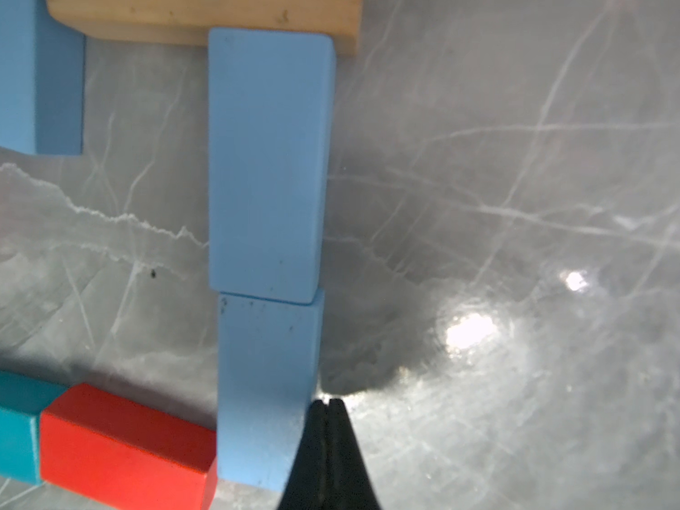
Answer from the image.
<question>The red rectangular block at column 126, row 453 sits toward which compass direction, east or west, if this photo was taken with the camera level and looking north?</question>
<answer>West.</answer>
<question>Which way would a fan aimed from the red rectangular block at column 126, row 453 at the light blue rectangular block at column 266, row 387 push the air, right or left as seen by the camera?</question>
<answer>Right.</answer>
